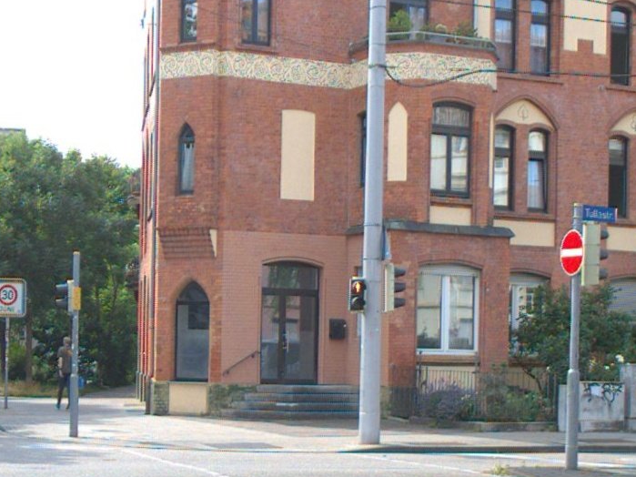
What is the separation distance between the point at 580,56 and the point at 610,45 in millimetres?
998

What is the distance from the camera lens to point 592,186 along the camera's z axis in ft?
130

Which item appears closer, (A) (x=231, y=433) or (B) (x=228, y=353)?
(A) (x=231, y=433)

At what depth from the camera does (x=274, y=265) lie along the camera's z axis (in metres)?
35.4

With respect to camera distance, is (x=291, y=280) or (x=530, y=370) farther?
(x=291, y=280)

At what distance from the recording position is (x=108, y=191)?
6436 centimetres

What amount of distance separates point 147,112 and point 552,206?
1232cm

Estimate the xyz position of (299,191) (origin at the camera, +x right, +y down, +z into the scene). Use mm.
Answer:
(-450, -1071, 35602)

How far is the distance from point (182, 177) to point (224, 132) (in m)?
1.45

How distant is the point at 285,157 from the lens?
116 feet

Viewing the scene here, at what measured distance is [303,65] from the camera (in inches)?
1411

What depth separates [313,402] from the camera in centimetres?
3414

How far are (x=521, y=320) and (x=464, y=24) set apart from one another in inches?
285

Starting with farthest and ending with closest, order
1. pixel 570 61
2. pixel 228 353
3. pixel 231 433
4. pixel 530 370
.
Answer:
pixel 570 61 → pixel 530 370 → pixel 228 353 → pixel 231 433

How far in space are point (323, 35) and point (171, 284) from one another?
22.4ft

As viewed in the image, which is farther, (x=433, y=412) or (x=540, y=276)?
(x=540, y=276)

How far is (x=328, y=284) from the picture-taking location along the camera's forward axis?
118 feet

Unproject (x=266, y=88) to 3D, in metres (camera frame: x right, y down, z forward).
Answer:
(-1.24, -3.38, 35.32)

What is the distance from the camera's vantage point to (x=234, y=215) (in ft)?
114

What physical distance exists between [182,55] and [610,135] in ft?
40.0

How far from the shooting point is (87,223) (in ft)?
182

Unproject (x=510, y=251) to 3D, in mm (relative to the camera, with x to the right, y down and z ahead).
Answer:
(4916, 335, 38433)

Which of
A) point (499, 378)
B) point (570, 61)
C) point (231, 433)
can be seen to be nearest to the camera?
point (231, 433)
